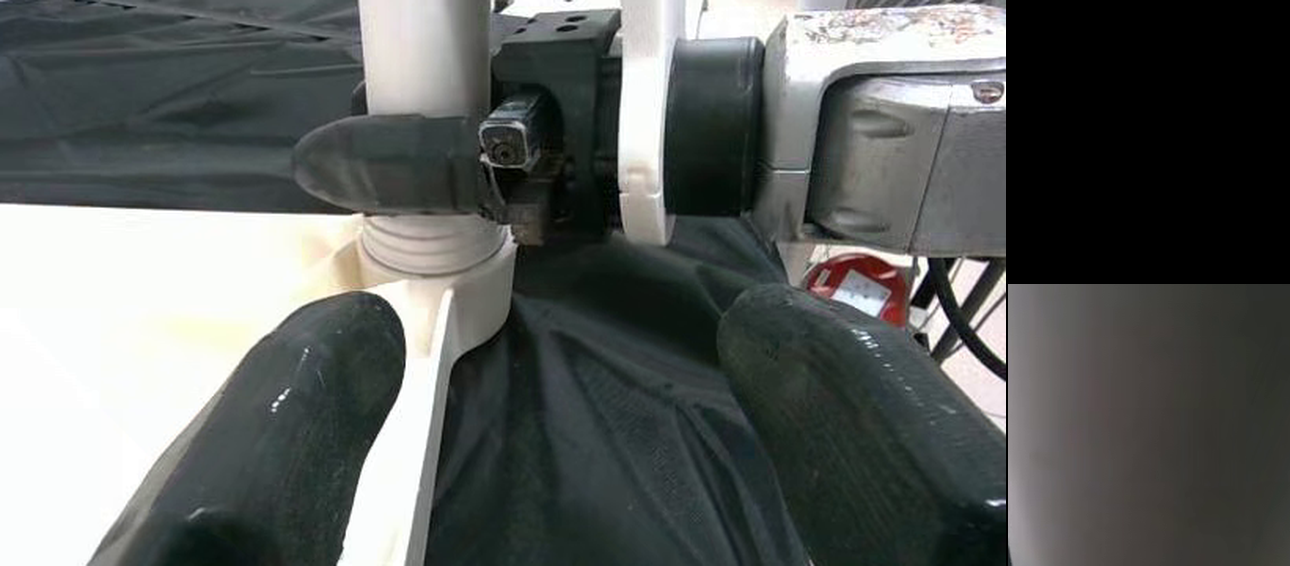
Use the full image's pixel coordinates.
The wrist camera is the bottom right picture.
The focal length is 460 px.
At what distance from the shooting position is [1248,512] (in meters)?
0.054

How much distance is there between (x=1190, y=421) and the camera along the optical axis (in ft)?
0.161

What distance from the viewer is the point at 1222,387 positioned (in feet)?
0.157

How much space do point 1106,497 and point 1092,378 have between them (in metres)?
0.014

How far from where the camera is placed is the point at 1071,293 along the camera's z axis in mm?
47

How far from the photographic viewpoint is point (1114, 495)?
5.3 centimetres

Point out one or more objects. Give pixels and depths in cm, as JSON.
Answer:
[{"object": "white tube", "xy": [1191, 451], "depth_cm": 5.0}]

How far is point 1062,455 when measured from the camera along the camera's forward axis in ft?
0.175

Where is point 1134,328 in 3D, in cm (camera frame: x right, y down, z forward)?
(-0.2, -1.0, 4.7)

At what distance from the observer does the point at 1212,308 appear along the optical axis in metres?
0.046

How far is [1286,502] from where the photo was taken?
54 millimetres

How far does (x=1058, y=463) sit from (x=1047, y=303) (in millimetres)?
18

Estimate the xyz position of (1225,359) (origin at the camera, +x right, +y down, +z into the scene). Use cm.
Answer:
(0.7, -0.6, 4.7)
